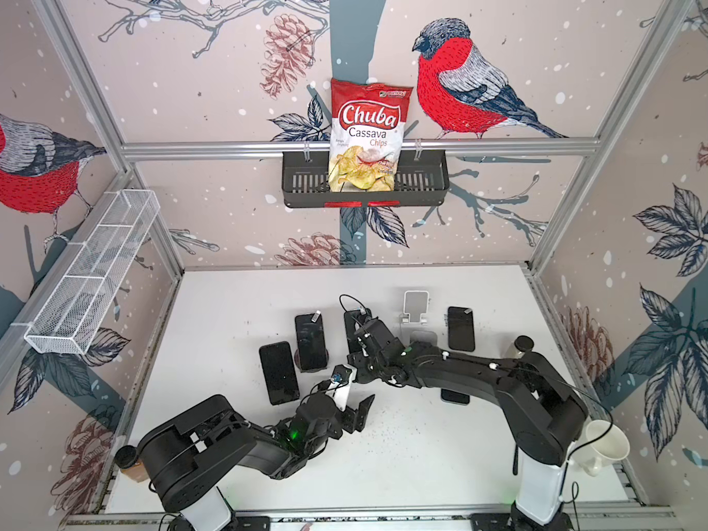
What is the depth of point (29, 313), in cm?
65.8
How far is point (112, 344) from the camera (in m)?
0.943
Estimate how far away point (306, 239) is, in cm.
120.9
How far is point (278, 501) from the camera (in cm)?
81.0
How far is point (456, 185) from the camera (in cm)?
106.5
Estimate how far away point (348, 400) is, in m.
0.776
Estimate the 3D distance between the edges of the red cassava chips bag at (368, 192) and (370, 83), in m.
0.234
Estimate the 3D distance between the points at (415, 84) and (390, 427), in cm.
80.7
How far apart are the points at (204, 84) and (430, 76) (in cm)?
51.3
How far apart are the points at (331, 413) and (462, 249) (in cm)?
78.0
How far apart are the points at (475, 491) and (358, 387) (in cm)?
34.3
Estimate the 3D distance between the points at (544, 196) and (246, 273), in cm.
93.7
